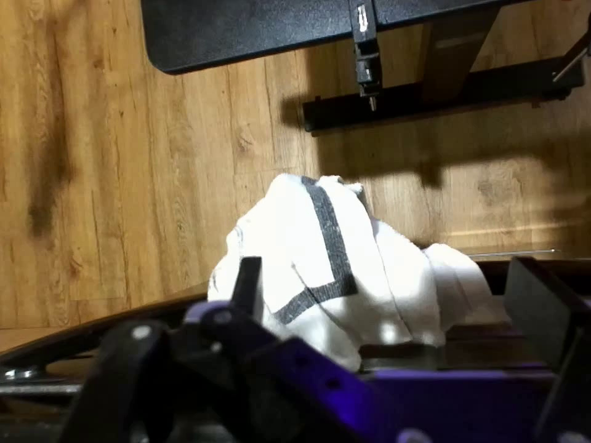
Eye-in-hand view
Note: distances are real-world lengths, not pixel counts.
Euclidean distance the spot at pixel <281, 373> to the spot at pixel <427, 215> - 1076 mm
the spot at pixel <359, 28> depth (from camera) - 351 mm
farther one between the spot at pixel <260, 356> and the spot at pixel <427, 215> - The spot at pixel <427, 215>
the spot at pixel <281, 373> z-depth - 87 mm
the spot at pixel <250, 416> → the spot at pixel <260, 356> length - 18 mm
